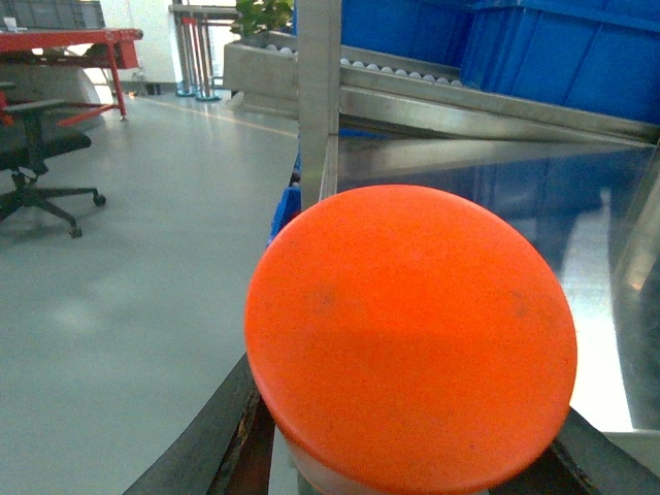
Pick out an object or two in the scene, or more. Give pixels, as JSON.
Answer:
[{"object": "red-framed bench", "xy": [72, 41]}, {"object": "black swivel chair", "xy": [36, 165]}]

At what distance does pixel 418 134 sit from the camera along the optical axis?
72.1cm

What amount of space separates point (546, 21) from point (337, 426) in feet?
2.743

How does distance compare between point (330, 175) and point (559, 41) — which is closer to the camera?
point (330, 175)

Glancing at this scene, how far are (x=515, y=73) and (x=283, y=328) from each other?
0.830m

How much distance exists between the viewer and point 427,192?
6.3 cm

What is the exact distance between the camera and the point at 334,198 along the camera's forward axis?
65 millimetres

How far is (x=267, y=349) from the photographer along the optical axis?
63mm

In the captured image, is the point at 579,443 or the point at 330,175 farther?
the point at 330,175

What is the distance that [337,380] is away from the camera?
63 millimetres

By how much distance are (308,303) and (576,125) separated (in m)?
0.833

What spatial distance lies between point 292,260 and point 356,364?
1.9 cm

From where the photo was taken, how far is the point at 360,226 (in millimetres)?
62

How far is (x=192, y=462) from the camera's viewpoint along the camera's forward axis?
63 millimetres

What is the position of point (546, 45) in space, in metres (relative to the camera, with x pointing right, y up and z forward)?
(0.364, 0.367, 0.712)

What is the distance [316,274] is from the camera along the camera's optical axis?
0.063 m

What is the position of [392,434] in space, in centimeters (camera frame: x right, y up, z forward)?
(0.8, -2.6, 6.0)
